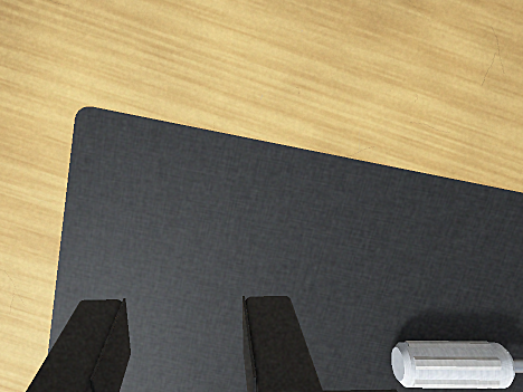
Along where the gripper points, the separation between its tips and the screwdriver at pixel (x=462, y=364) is 10.8 centimetres.
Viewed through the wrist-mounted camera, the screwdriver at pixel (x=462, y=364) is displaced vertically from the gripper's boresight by 9.0 centimetres down.
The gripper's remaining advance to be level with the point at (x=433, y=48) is 13.9 centimetres.
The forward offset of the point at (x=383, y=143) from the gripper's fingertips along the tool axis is 13.8 centimetres.
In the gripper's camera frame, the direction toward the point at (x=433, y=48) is up.
